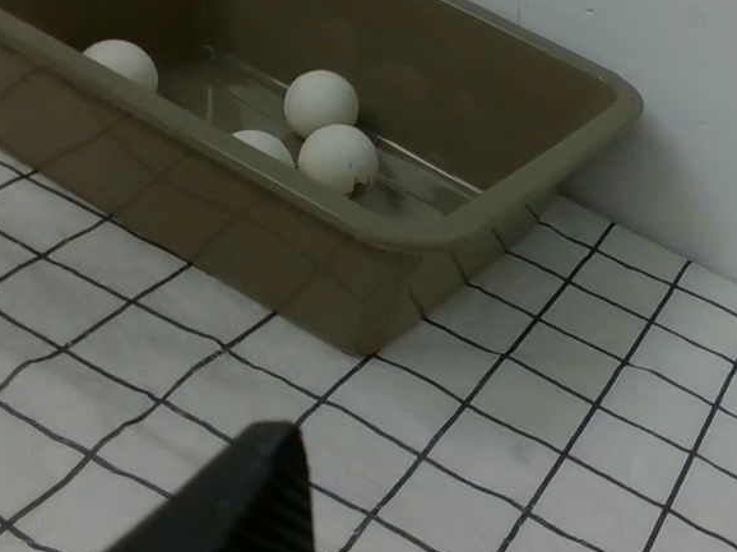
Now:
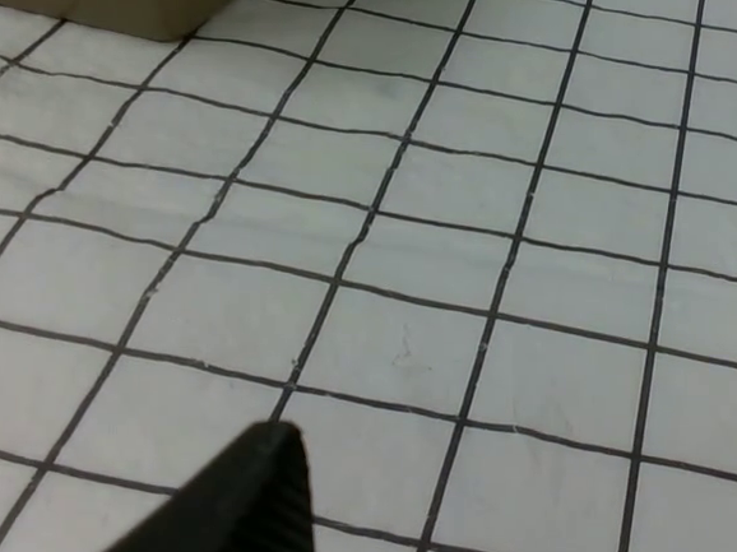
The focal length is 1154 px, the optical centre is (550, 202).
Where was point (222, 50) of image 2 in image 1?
[395, 375]
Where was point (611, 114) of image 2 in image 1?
[712, 531]
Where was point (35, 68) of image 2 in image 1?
[242, 357]
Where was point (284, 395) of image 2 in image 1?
out of view
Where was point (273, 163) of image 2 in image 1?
[409, 507]
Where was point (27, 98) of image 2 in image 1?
[228, 387]
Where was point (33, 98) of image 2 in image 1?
[233, 389]
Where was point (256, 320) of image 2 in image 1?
out of view
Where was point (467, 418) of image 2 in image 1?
out of view
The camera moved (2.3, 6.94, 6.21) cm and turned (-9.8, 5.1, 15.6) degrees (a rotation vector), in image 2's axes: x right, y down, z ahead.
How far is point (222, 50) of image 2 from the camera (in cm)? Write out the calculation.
Match in image 1: (395, 375)
Lens distortion: small
With the camera's turn undone = (395, 375) rotated by (9.8, -5.1, -15.6) degrees = (319, 229)
Parallax in y = 229 − 50 = 179 px
Pixels from centre = 229 − 202 = 27 px
Depth = (focal length × move down − pixels from centre × move ahead) / parallax = (1154 × 6.94 − 27 × 6.21) / 179 = (8008.76 − 167.67) / 179 = 7841.09 / 179 = 43.8 cm
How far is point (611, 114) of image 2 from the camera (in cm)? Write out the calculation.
Match in image 1: (712, 531)
Lens distortion: small
With the camera's turn undone = (712, 531) rotated by (9.8, -5.1, -15.6) degrees = (659, 286)
Parallax in y = 286 − 114 = 172 px
Pixels from centre = 286 − 202 = 84 px
Depth = (focal length × move down − pixels from centre × move ahead) / parallax = (1154 × 6.94 − 84 × 6.21) / 172 = (8008.76 − 521.64) / 172 = 7487.12 / 172 = 43.5 cm
